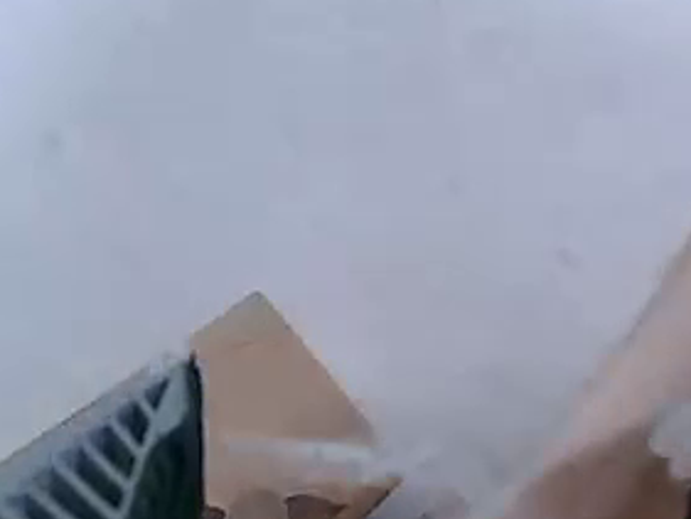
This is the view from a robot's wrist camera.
[INFO] range to the brown paper cup at x=256, y=473: 0.221 m
[INFO] point x=247, y=490 camera depth: 0.219 m
[INFO] point x=247, y=490 to the brown paper cup at x=256, y=473 straight line: 0.004 m
[INFO] point x=424, y=311 depth from viewpoint: 0.266 m
[INFO] point x=116, y=143 distance from viewpoint: 0.268 m
